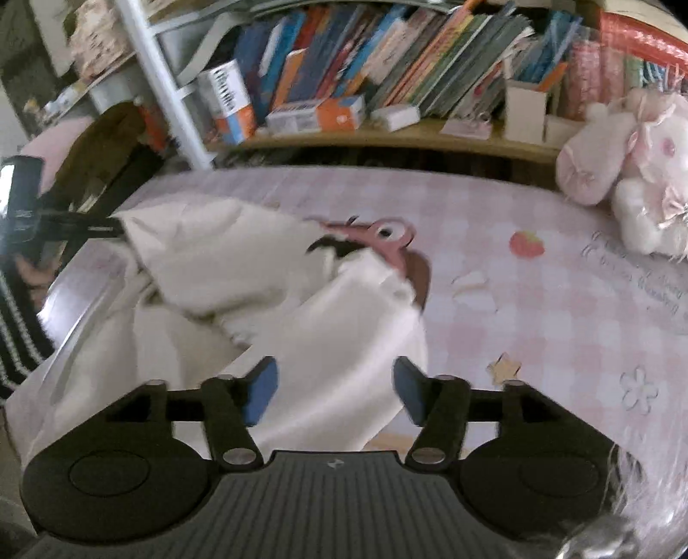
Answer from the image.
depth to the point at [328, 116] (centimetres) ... 42
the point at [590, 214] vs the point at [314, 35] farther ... point at [314, 35]
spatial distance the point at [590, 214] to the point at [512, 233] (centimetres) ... 12
